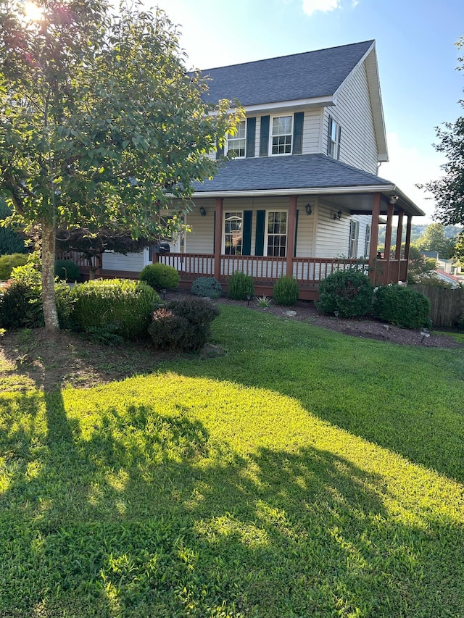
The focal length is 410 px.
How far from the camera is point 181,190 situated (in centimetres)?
674

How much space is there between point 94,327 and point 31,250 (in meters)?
10.4

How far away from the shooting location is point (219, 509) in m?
2.92

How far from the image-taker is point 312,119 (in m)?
14.3

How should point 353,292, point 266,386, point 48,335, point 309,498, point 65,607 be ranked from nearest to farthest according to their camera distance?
point 65,607, point 309,498, point 266,386, point 48,335, point 353,292

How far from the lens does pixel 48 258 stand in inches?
267

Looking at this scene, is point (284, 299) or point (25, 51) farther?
point (284, 299)

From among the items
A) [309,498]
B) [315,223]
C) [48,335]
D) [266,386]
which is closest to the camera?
[309,498]

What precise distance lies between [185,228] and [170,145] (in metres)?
2.33

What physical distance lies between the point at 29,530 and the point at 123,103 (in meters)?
4.91

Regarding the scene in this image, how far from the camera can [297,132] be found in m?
14.5

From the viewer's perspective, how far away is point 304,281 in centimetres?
1265

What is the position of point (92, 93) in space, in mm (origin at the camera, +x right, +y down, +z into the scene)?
(-1876, -2894, 5559)

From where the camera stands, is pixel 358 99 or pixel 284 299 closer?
pixel 284 299

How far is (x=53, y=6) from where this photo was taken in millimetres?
5641

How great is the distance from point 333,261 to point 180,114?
7452mm

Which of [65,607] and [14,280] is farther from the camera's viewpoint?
[14,280]

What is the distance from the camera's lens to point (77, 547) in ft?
8.23

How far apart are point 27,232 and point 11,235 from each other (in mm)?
8830

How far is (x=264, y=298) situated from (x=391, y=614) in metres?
10.3

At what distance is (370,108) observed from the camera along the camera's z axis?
63.7ft

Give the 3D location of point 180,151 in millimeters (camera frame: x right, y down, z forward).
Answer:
(-732, -2223, 5844)

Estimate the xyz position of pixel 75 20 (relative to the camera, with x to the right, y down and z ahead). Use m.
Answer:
(-2.20, -4.07, 5.83)
